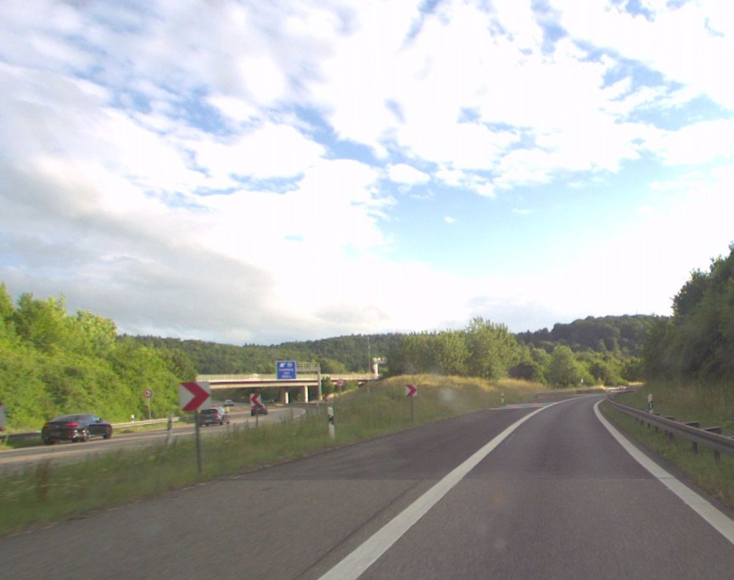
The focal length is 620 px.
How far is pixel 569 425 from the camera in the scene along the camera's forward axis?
22.8m

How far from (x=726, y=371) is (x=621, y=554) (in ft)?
86.0

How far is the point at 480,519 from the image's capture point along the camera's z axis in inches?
272

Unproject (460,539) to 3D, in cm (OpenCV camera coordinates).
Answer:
(92, 245, 600)

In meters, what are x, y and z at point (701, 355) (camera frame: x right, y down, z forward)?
(17.57, 3.10, 29.75)

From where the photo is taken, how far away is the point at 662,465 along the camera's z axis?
10695mm

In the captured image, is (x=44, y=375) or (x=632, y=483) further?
(x=44, y=375)

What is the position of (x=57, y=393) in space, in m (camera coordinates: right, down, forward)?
(-23.27, 8.65, 58.41)

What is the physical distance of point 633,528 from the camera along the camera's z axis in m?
5.88

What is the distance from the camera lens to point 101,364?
254 feet

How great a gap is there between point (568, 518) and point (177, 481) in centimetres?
695

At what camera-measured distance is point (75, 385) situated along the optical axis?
58.0 meters

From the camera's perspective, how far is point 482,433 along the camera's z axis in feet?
66.1

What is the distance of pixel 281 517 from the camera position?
7901mm

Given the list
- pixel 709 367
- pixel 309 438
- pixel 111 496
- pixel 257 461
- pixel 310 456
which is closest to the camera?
pixel 111 496

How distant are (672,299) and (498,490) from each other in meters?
56.0

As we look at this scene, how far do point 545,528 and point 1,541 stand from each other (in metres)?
5.73

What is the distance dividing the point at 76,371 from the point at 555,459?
5433cm

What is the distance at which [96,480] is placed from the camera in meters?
12.8

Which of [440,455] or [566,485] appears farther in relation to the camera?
[440,455]

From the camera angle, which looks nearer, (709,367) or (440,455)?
(440,455)

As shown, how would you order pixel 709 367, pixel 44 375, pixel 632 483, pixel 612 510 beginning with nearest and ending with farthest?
pixel 612 510 → pixel 632 483 → pixel 709 367 → pixel 44 375

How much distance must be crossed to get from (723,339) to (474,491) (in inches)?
990
